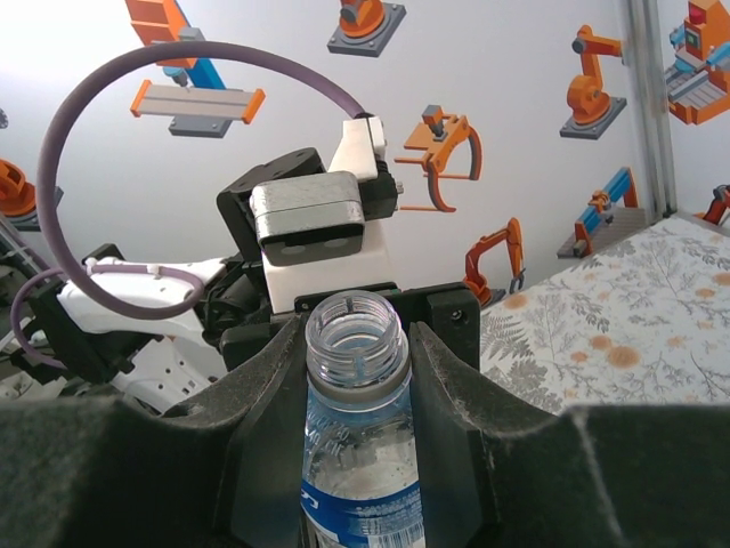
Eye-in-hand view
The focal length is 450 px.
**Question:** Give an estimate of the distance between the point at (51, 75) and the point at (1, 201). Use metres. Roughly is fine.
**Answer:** 0.20 metres

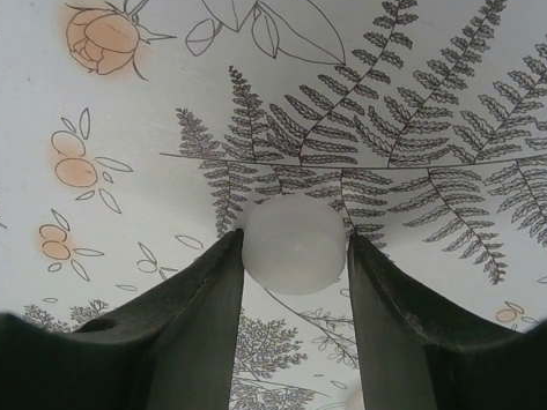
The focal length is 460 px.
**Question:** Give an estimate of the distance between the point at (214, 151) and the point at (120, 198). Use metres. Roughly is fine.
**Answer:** 0.04 metres

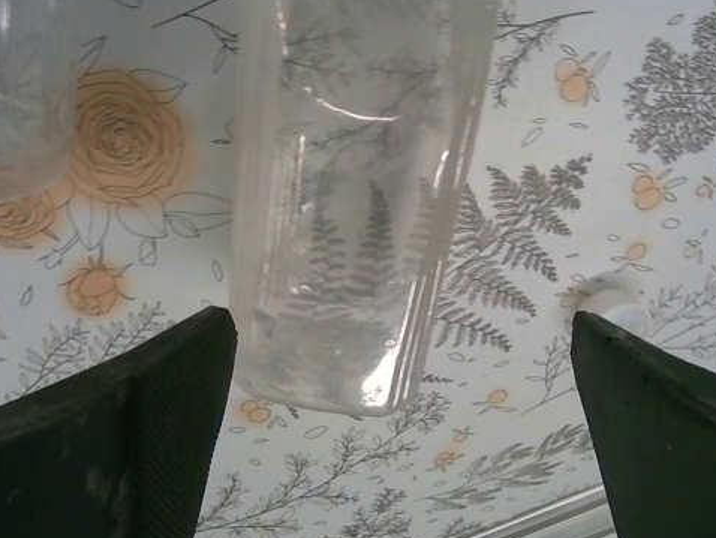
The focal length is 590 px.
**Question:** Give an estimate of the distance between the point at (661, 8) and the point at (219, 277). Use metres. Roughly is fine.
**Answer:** 0.18 metres

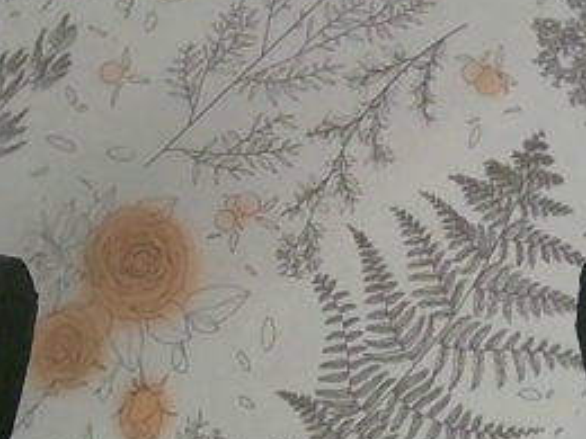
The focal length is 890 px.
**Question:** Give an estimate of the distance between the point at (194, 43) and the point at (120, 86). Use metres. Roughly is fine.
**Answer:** 0.03 metres

